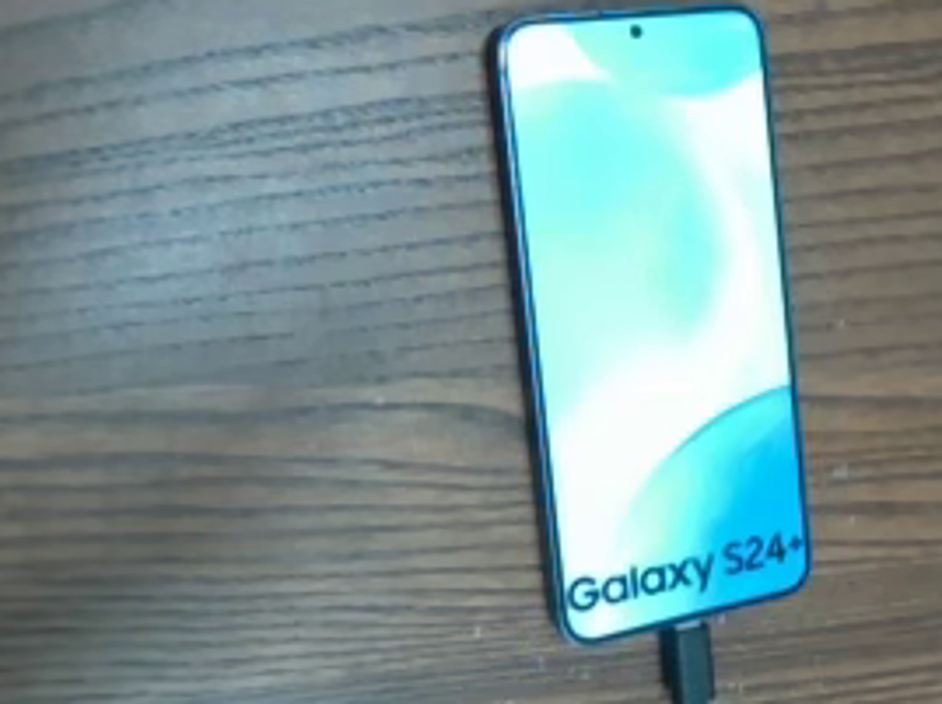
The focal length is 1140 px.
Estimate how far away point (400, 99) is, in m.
0.274
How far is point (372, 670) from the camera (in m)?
0.279
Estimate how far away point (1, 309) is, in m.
0.248
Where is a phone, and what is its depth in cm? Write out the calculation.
Pixel: (635, 106)
Edge pixels: (623, 16), (688, 618)
Span in the image = √((688 − 623)² + (618 − 16)²) = 605 px
True span ≈ 15.4 cm
Distance from the camera = focal length × true span ÷ span in the image = 1140 × 15.4 ÷ 605 = 29.0 cm
